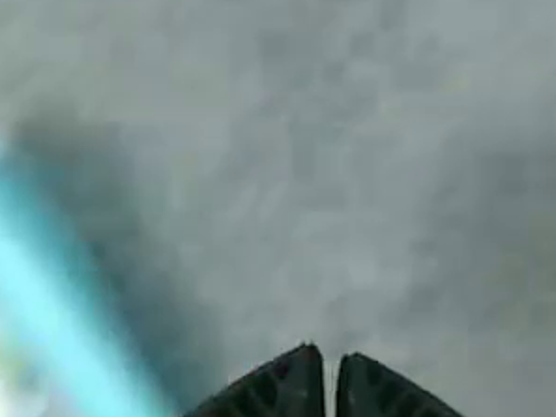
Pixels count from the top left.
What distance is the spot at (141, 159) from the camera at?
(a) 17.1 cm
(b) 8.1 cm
(a) 17.1 cm
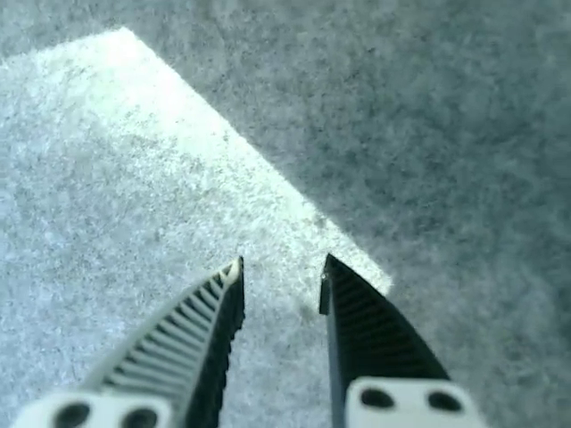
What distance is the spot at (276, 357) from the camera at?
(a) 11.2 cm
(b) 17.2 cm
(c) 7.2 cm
(b) 17.2 cm
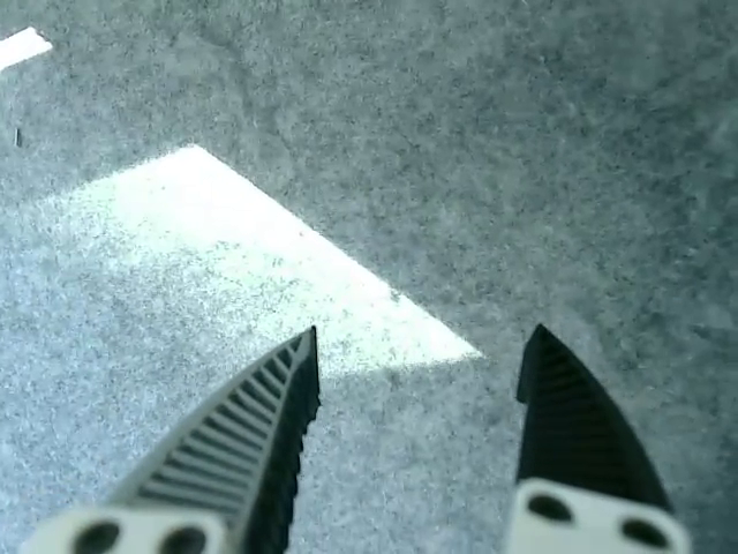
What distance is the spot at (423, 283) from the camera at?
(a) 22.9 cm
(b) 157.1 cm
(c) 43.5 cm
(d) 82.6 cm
(a) 22.9 cm
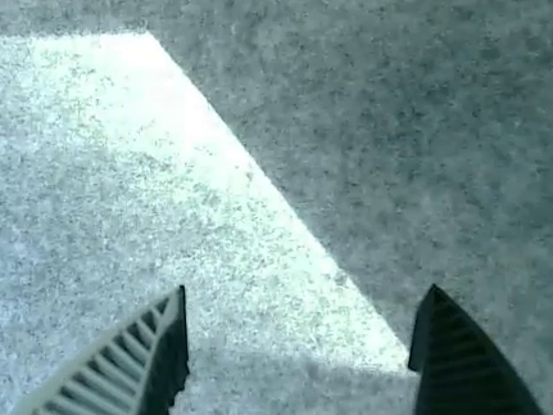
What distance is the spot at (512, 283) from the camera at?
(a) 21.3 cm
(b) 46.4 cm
(a) 21.3 cm
